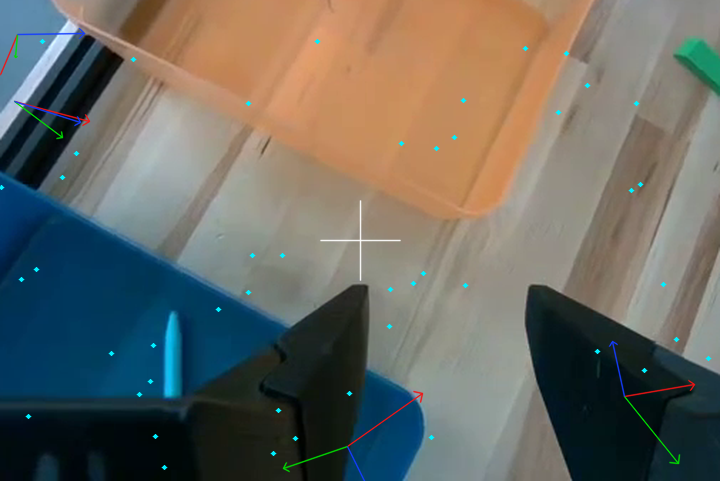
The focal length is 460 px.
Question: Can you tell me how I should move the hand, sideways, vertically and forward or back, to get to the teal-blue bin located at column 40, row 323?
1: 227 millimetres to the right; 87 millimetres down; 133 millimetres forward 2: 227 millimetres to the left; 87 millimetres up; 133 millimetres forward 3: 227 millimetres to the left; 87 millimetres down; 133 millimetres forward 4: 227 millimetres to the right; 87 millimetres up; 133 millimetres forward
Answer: 3

